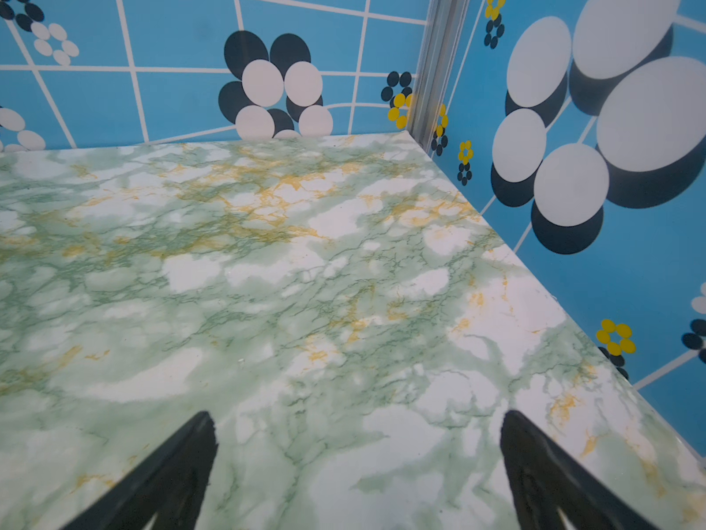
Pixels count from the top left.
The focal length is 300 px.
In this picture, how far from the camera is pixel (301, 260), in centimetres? Depth: 26.5 cm.
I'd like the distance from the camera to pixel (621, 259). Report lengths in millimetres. 266 mm or so.
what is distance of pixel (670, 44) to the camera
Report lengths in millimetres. Its depth is about 218 mm.
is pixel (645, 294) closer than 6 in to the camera No
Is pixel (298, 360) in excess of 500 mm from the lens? No
